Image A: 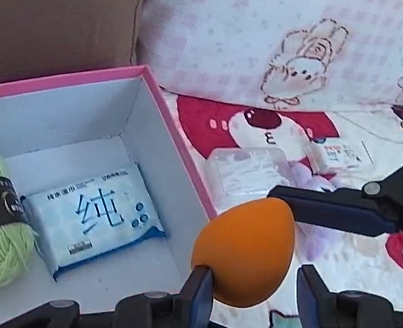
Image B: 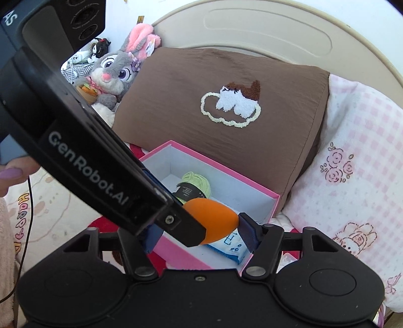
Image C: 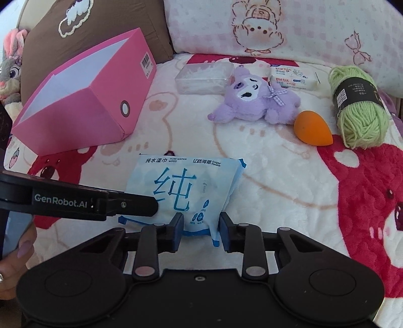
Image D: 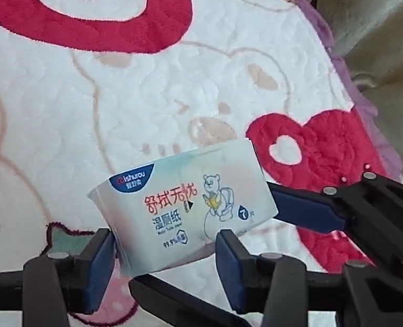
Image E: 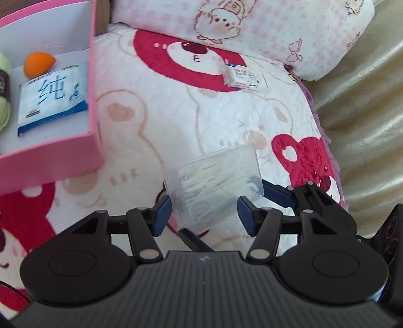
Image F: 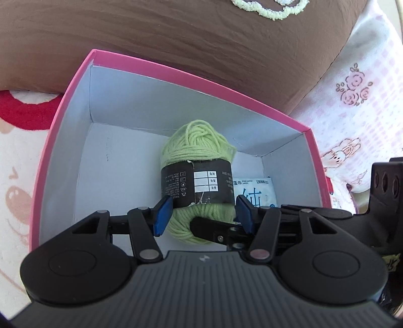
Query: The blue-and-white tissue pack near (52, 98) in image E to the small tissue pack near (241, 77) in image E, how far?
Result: 0.303 m.
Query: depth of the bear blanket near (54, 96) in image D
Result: 0.290 m.
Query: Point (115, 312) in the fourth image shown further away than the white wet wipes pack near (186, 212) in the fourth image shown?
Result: Yes.
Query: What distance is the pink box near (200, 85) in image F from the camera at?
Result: 0.168 m.
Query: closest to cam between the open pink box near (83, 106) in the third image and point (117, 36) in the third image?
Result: The open pink box near (83, 106) in the third image.
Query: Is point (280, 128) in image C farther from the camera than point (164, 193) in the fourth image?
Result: Yes.
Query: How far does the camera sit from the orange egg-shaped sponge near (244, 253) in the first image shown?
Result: 0.153 m.
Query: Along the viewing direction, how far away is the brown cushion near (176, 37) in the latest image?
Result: 0.156 m.
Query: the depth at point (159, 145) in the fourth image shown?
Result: 0.322 m.
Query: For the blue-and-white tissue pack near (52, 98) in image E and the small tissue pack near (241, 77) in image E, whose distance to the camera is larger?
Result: The small tissue pack.
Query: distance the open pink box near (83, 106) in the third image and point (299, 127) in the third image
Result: 0.274 m.
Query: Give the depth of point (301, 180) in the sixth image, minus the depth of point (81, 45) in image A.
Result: -0.121 m.
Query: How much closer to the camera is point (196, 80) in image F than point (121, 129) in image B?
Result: 0.431 m.
